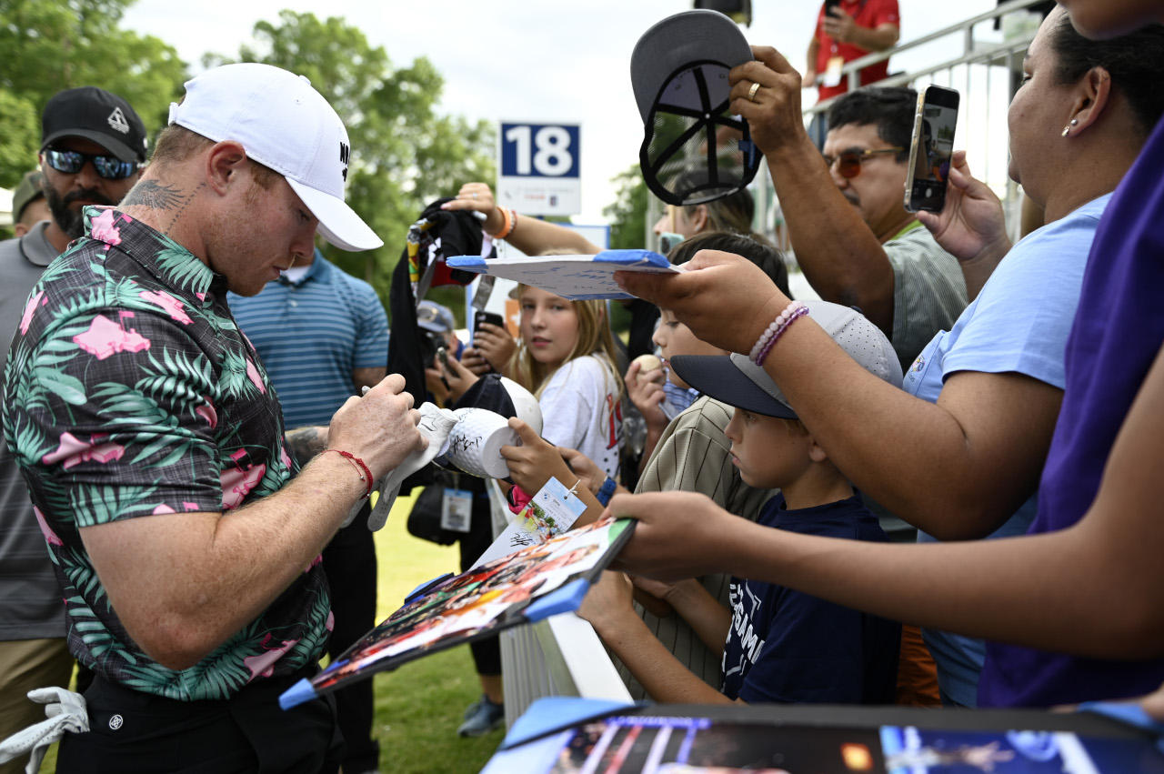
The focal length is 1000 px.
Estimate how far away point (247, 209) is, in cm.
102.4
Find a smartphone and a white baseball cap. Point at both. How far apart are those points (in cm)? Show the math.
Smartphone: pixel (931, 149), depth ≈ 128.2 cm
White baseball cap: pixel (281, 137), depth ≈ 102.1 cm
Gap in the image plane ≈ 76.1 cm
Depth gap = 128.2 − 102.1 = 26.1 cm
Total distance = √(gap in the image plane² + depth gap²) = √(76.1² + 26.1²) = 80.5 cm
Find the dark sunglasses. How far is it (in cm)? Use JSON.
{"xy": [99, 163], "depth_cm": 171.5}
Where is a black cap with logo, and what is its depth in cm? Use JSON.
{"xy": [95, 123], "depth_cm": 171.4}
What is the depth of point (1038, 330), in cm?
81.8
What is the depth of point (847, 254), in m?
1.287
